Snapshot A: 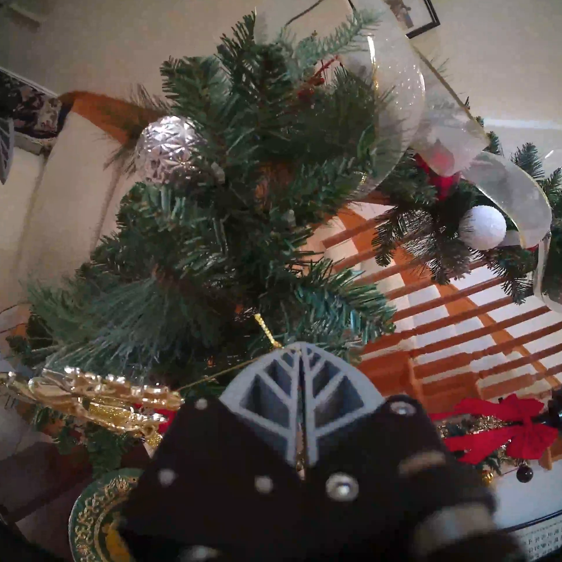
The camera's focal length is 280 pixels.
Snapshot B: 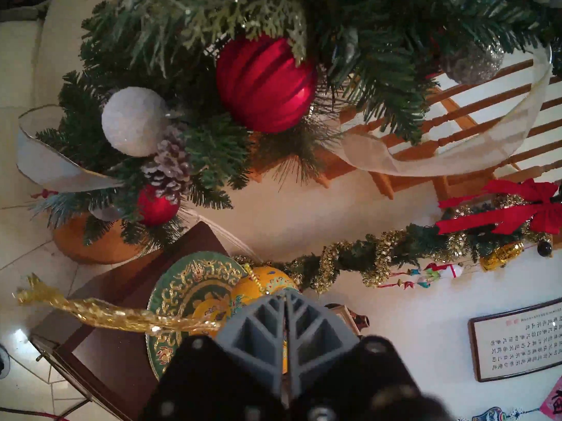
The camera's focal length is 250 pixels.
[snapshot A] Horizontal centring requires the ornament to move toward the left.
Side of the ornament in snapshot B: left.
